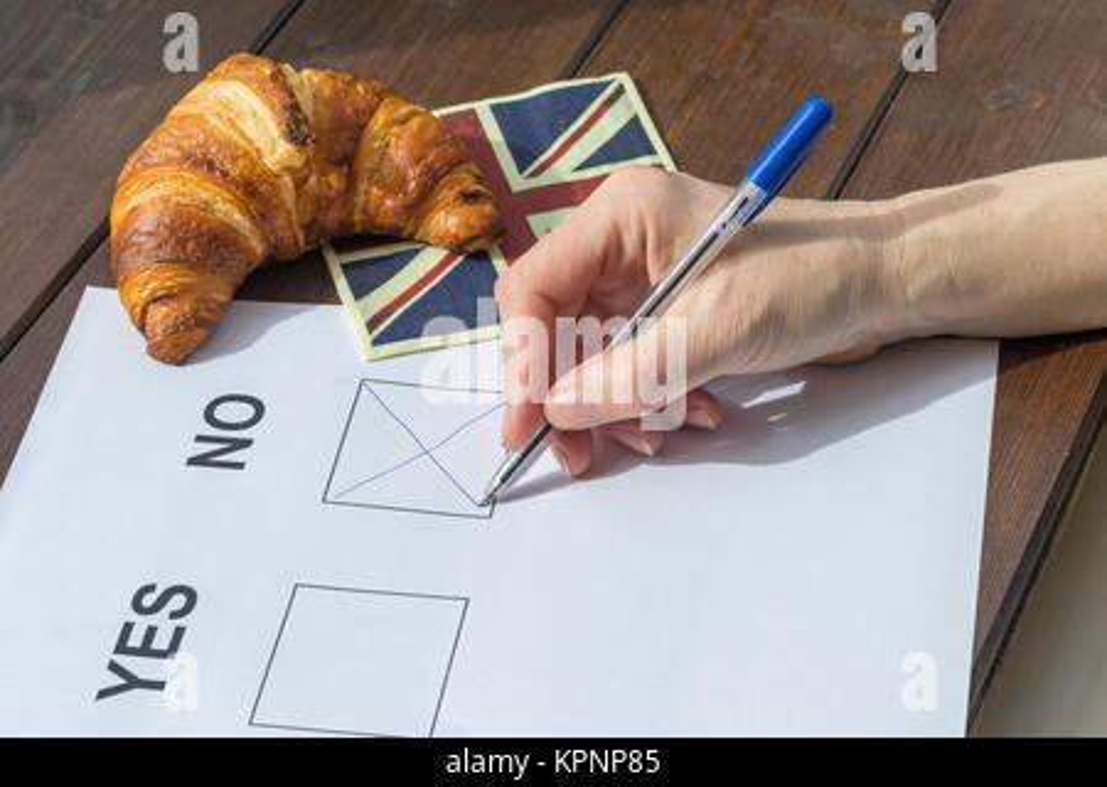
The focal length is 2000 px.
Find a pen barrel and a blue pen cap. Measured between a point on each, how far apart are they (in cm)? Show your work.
Pen barrel: pixel (697, 257), depth ≈ 53.9 cm
Blue pen cap: pixel (790, 146), depth ≈ 52.8 cm
Gap across the image ≈ 3.7 cm
Depth gap = 53.9 - 52.8 = 1.1 cm
Distance = √(gap across the image² + depth gap²) = √(3.7² + 1.1²) = 3.9 cm
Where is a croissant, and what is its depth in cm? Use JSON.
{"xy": [279, 188], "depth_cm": 57.5}
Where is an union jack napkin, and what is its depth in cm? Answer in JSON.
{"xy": [530, 200], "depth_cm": 60.9}
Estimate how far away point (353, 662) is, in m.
0.521
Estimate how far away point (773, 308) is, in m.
0.545
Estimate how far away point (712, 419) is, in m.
0.561
